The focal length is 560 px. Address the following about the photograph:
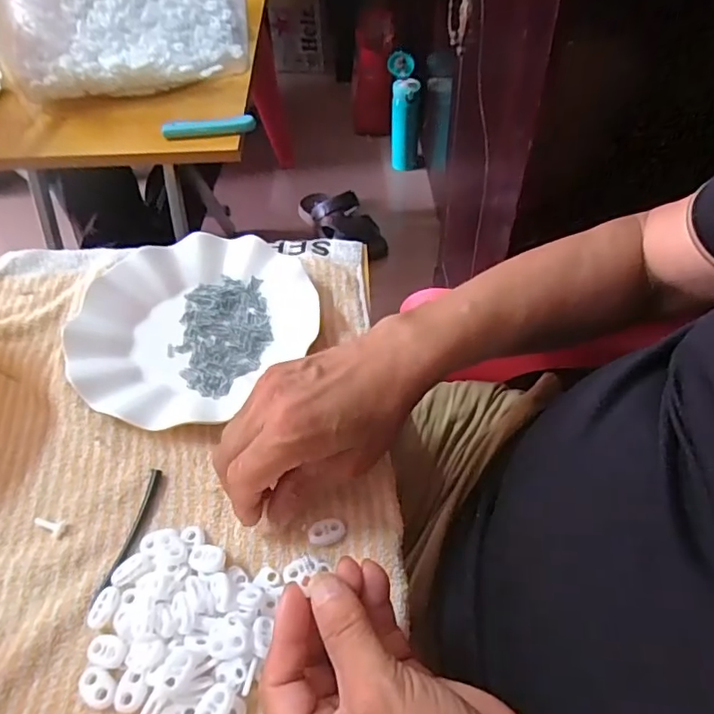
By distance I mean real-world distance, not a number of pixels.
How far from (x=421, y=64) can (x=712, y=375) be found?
124.3 centimetres

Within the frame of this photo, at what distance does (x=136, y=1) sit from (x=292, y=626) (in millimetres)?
821

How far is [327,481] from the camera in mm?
329

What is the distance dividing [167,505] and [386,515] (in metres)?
0.140

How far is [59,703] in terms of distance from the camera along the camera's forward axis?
29.8cm

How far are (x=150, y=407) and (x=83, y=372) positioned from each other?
0.059m

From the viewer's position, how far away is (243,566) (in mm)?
333

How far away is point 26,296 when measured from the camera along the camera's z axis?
0.481m

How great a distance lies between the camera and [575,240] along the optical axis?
1.317ft

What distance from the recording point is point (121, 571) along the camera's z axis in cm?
32.8

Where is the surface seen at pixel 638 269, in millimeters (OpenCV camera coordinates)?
(200, -62, 388)

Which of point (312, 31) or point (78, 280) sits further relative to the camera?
point (312, 31)

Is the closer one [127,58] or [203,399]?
[203,399]

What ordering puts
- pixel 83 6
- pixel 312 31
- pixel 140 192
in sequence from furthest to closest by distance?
pixel 312 31 > pixel 140 192 > pixel 83 6

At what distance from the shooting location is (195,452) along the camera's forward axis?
0.382 metres

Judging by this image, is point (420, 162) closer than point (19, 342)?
No

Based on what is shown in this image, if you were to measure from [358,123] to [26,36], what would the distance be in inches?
35.42

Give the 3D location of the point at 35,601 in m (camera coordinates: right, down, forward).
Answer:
(-0.185, 0.141, 0.326)

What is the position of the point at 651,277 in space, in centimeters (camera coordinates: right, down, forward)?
(21.0, -5.7, 39.1)

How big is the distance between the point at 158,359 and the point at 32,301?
0.139m

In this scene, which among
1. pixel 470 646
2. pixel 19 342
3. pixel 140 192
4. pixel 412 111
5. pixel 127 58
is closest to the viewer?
pixel 470 646

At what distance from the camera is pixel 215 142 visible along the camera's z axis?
0.627 m

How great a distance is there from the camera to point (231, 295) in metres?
0.461
